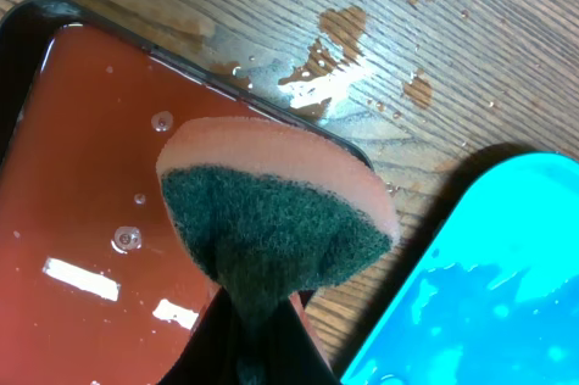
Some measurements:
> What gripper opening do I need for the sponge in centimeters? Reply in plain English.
Looks like 3.9 centimeters.
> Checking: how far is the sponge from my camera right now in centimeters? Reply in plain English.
The sponge sits about 7.5 centimeters away.
